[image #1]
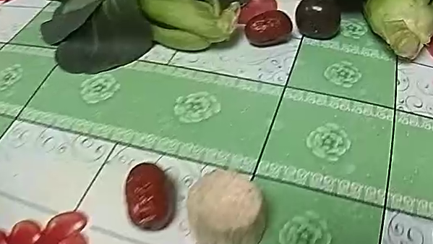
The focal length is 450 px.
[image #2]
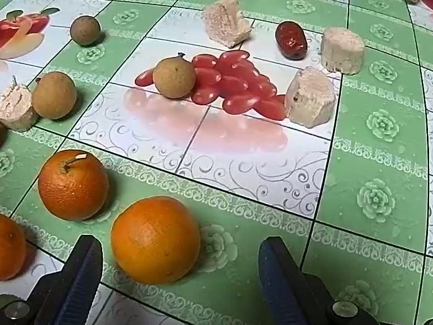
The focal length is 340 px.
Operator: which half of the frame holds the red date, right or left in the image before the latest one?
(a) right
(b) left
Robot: b
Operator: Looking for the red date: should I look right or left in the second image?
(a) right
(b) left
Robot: a
